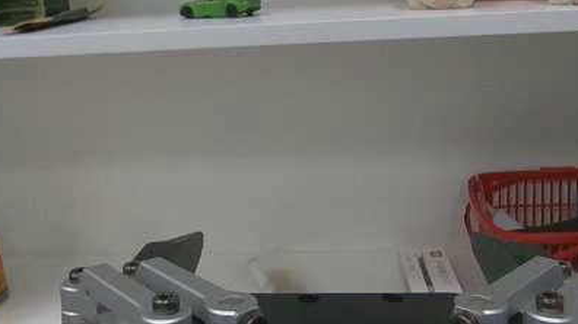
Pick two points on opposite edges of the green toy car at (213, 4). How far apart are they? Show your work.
Real span ≈ 7.9 cm
Opposite edges: (181, 7), (260, 2)
Apparent span = sqrt((260 - 181)^2 + (7 - 2)^2) = 79 px
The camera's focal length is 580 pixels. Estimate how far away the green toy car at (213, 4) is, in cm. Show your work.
Distance = focal length * real span / apparent span = 580 * 7.9 / 79 = 58.0 cm
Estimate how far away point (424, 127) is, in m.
0.741
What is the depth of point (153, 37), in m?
0.492
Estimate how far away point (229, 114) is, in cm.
75.5
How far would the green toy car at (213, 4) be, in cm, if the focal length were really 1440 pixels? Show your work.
Distance = focal length * real span / apparent span = 1440 * 7.9 / 79 = 144.0 cm
